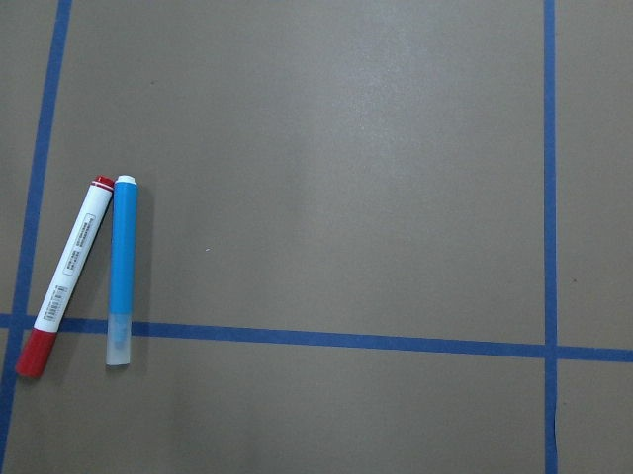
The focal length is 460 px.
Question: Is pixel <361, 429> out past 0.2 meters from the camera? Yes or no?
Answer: yes

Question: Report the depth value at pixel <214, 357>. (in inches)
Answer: 12.9 inches

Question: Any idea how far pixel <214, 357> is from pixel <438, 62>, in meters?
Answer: 0.294 meters

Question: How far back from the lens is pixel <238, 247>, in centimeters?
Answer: 34.0 centimeters

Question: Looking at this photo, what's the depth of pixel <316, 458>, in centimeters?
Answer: 32.4 centimeters

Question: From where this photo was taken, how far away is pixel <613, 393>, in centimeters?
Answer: 35.3 centimeters

